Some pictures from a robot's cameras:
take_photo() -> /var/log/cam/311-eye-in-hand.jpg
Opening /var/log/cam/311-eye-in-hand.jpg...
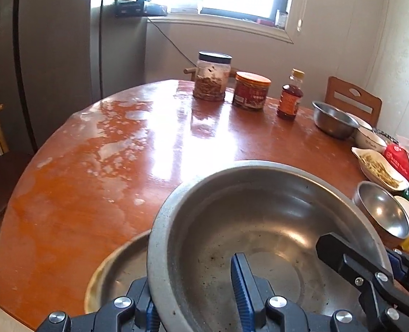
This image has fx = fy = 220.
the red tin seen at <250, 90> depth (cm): 59.0
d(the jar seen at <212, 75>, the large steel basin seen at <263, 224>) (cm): 53.4
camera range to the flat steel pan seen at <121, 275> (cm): 15.5
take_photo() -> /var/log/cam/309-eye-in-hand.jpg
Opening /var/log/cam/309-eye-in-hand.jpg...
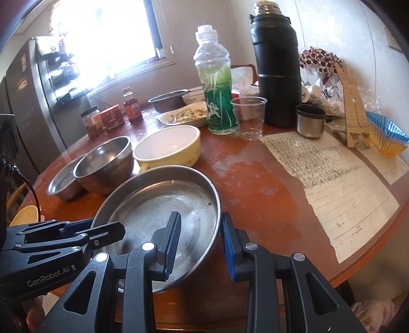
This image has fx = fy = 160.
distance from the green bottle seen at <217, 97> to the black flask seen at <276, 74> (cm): 13.1
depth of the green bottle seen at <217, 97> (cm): 27.3
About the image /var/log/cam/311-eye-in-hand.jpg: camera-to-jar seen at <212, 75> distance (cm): 59.7
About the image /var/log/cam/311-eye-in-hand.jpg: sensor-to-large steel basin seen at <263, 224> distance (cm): 15.6
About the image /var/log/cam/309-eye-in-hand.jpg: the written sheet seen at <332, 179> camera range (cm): 16.6
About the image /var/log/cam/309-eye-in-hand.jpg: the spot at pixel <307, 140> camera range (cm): 24.9
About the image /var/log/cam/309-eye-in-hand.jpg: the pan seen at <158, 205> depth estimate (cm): 16.3
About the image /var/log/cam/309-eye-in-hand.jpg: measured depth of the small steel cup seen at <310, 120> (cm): 22.6
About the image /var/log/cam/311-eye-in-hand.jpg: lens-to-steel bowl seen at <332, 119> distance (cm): 56.3
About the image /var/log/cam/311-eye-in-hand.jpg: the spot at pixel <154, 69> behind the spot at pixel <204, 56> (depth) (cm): 81.2
